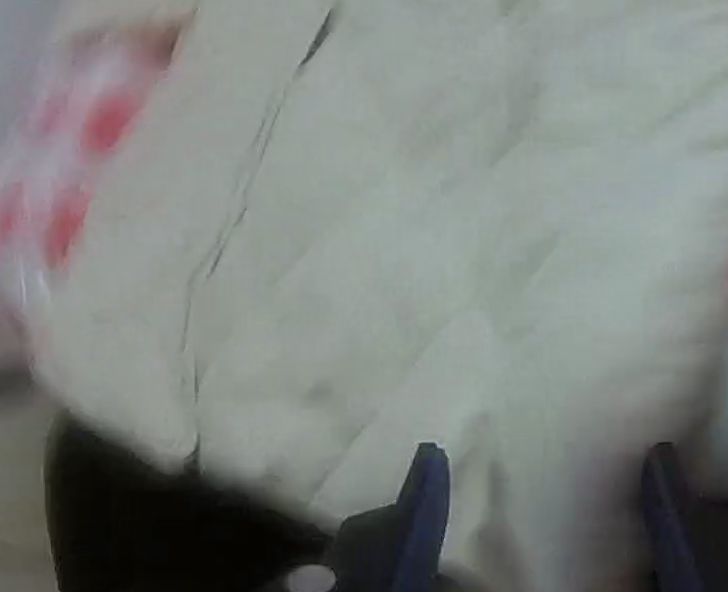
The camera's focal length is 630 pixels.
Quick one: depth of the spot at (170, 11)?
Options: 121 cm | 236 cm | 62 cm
62 cm
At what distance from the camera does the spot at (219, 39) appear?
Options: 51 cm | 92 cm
51 cm
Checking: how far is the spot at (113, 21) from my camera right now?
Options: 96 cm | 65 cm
65 cm
